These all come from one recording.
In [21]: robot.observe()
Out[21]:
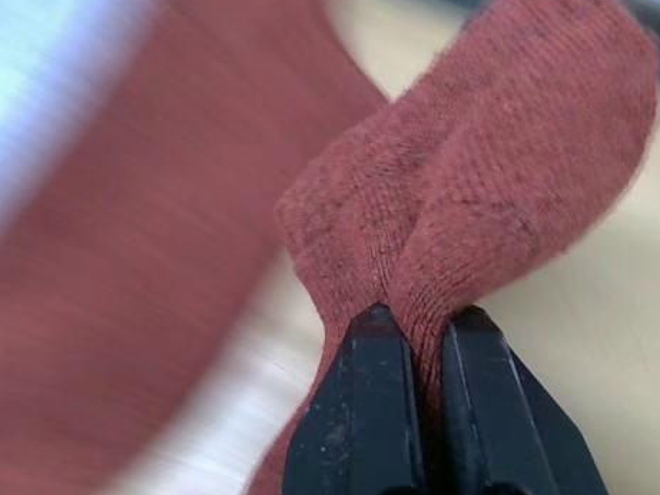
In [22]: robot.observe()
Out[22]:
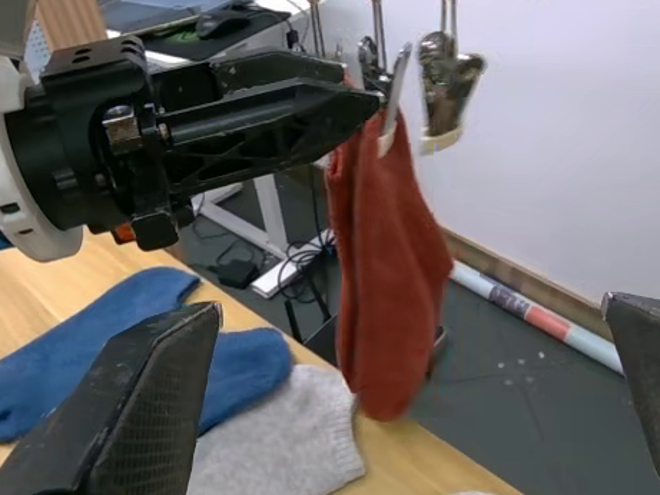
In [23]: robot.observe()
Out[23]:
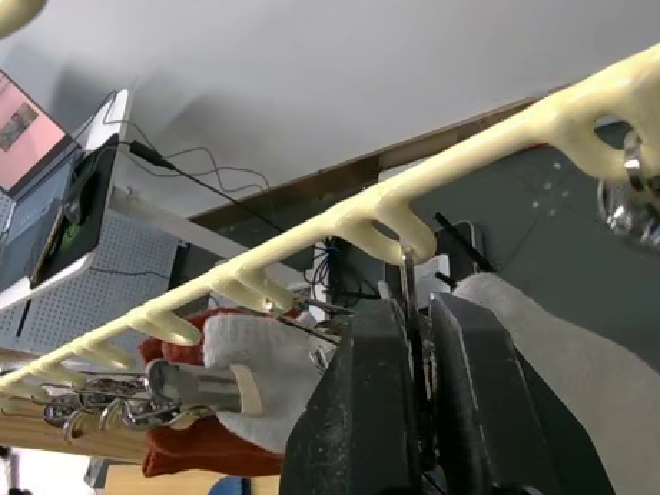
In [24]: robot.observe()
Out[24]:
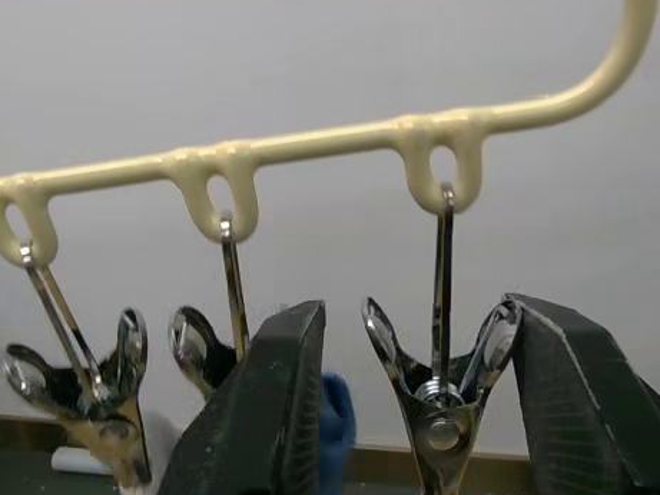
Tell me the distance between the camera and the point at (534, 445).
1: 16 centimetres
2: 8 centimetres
2: 8 centimetres
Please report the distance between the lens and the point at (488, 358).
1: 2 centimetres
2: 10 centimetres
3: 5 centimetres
2: 10 centimetres
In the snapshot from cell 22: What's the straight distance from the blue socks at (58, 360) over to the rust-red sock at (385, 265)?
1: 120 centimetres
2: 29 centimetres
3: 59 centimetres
2: 29 centimetres
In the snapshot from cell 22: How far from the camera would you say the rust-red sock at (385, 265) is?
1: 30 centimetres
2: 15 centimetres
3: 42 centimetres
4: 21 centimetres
1: 30 centimetres
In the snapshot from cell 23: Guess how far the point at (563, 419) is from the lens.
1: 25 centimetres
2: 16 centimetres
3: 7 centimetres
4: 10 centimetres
3: 7 centimetres
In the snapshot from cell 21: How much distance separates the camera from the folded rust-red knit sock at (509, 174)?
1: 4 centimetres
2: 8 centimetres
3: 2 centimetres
2: 8 centimetres
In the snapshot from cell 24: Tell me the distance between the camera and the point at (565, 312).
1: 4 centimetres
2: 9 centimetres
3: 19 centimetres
2: 9 centimetres
